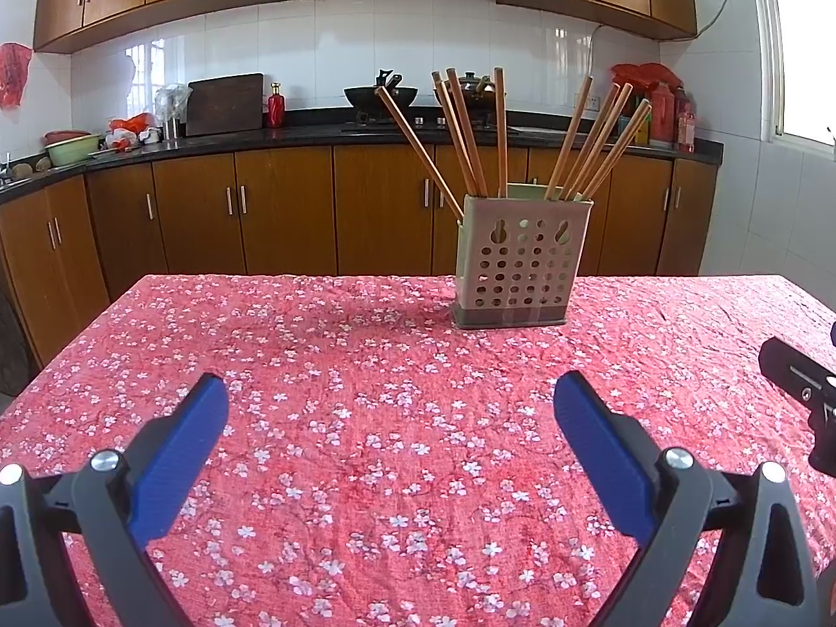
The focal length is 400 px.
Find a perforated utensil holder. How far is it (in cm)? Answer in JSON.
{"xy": [521, 247], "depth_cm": 37.5}
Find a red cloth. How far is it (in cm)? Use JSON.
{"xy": [392, 499], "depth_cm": 21.5}
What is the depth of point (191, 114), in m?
1.713
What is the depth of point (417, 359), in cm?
35.7
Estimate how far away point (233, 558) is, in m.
0.164
